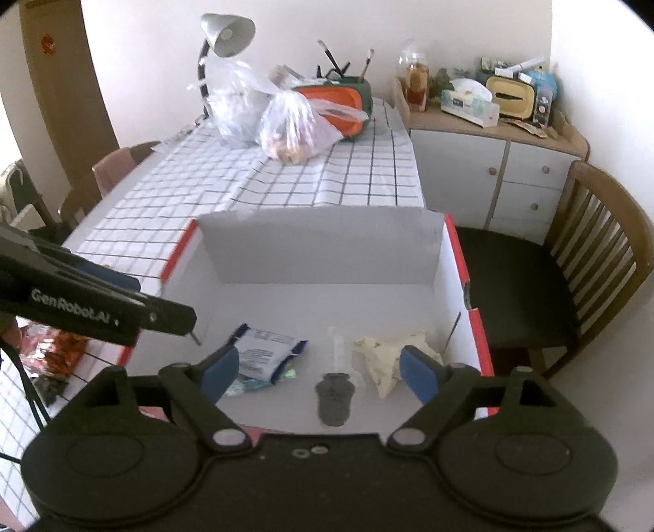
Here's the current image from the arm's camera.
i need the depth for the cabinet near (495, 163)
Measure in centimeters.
70.8 cm.
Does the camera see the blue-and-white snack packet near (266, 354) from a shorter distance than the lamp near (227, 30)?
Yes.
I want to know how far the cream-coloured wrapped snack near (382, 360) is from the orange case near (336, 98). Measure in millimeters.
558 mm.
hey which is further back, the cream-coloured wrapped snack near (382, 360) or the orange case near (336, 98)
The orange case.
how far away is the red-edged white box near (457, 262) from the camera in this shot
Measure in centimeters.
24.1 cm.
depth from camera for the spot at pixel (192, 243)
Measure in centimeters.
30.5 cm.
